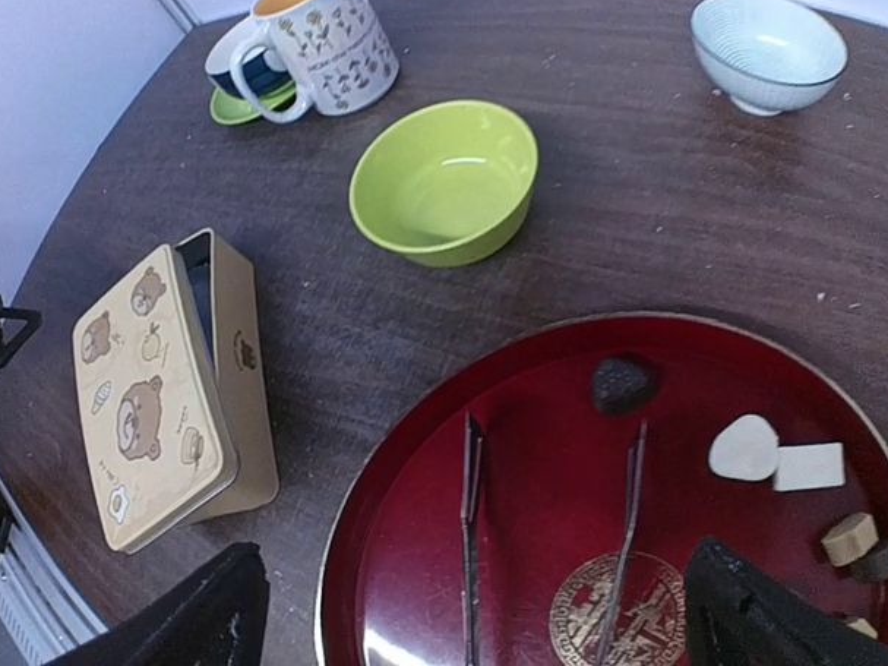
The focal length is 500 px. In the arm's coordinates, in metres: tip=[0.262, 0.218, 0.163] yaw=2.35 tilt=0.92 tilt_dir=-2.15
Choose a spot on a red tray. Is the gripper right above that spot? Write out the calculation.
Red tray: at (550, 520)
Going straight down, the gripper lands at: (555, 556)
Gap right in the picture ≈ -0.001 m
Gap up in the picture ≈ 0.019 m
Picture right, in the arm's axes = (cos(yaw), sin(yaw)) = (cos(2.35), sin(2.35)) = (-0.703, 0.711)
Picture up, in the arm's axes = (-sin(yaw), cos(yaw)) = (-0.711, -0.703)
Move = gap right * picture right + gap up * picture up = -0.001 * (-0.703, 0.711) + 0.019 * (-0.711, -0.703) = (-0.013, -0.014) m
New position = tip + move = (0.262, 0.218) + (-0.013, -0.014) = (0.249, 0.204) m
Length of the move = sqrt((-0.013)^2 + (-0.014)^2) = 0.019 m
Lined up (within 0.02 m)? 0.019 < 0.02, so yes
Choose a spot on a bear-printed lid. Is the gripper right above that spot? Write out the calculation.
Bear-printed lid: at (157, 438)
Going straight down, the gripper lands at: (555, 556)
Gap right in the picture ≈ -0.212 m
Gap up in the picture ≈ 0.055 m
Picture right, in the arm's axes = (cos(yaw), sin(yaw)) = (cos(2.35), sin(2.35)) = (-0.703, 0.711)
Picture up, in the arm's axes = (-sin(yaw), cos(yaw)) = (-0.711, -0.703)
Move = gap right * picture right + gap up * picture up = -0.212 * (-0.703, 0.711) + 0.055 * (-0.711, -0.703) = (0.110, -0.189) m
New position = tip + move = (0.262, 0.218) + (0.110, -0.189) = (0.372, 0.029) m
Length of the move = sqrt(0.110^2 + (-0.189)^2) = 0.219 m
Lined up (within 0.02 m)? 0.219 >= 0.02, so no
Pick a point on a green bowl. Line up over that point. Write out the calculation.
Green bowl: at (444, 182)
Going straight down, the gripper lands at: (555, 556)
Gap right in the picture ≈ -0.052 m
Gap up in the picture ≈ 0.232 m
Picture right, in the arm's axes = (cos(yaw), sin(yaw)) = (cos(2.35), sin(2.35)) = (-0.703, 0.711)
Picture up, in the arm's axes = (-sin(yaw), cos(yaw)) = (-0.711, -0.703)
Move = gap right * picture right + gap up * picture up = -0.052 * (-0.703, 0.711) + 0.232 * (-0.711, -0.703) = (-0.128, -0.200) m
New position = tip + move = (0.262, 0.218) + (-0.128, -0.200) = (0.134, 0.018) m
Length of the move = sqrt((-0.128)^2 + (-0.200)^2) = 0.237 m
Lined up before the move (within 0.02 m)? 0.237 >= 0.02, so no
